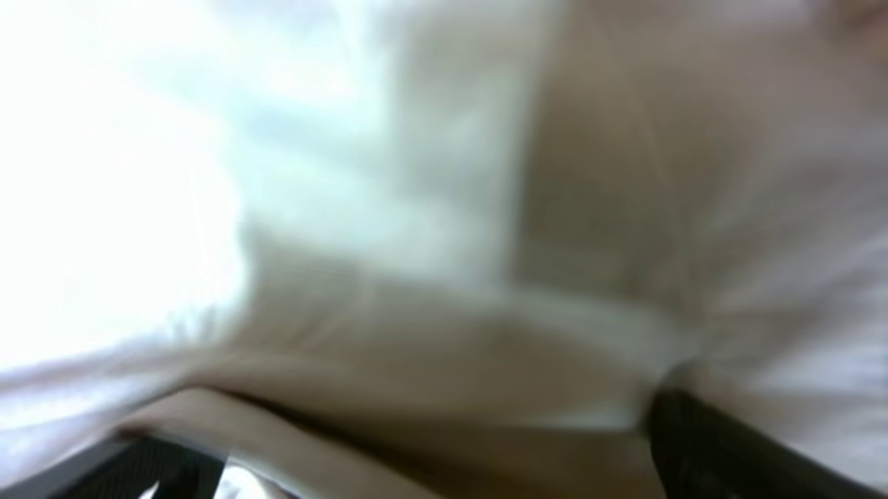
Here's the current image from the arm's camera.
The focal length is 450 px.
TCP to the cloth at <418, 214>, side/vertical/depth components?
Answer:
4 mm to the left, 39 mm up, 14 mm forward
